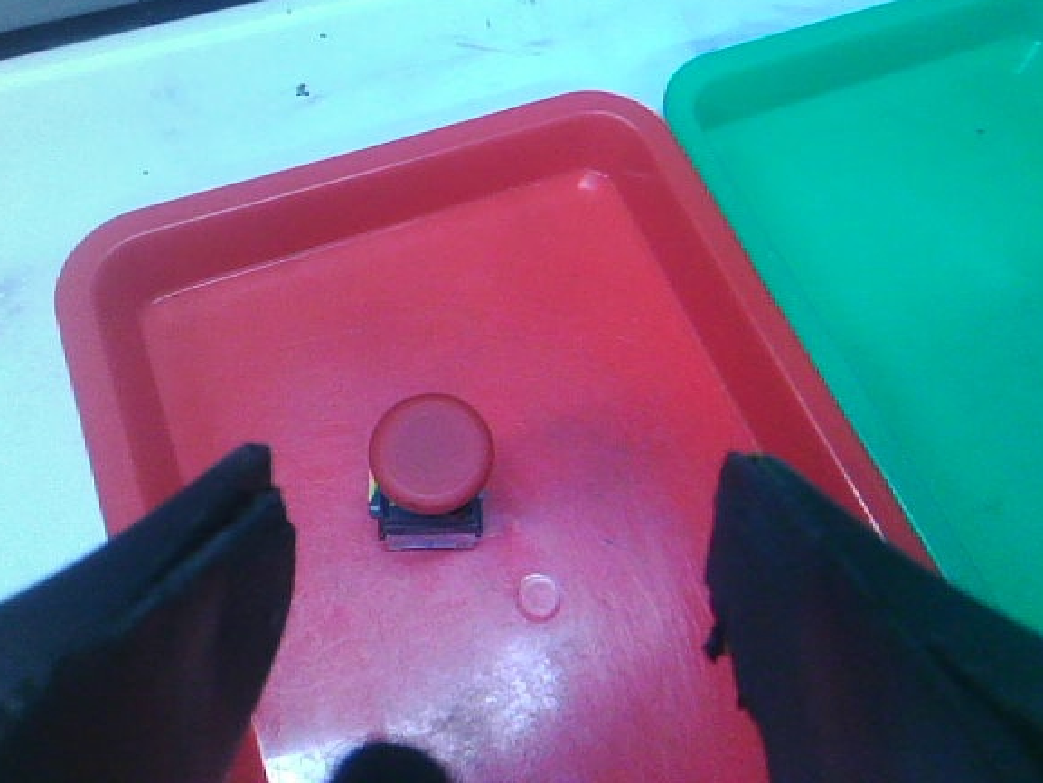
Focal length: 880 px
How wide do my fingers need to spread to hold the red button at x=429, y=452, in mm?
I'd estimate 37 millimetres.
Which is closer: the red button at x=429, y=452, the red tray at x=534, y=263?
The red button is closer.
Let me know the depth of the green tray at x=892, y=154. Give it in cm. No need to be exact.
It's about 44 centimetres away.
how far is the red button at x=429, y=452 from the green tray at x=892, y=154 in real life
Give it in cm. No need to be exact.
~30 centimetres
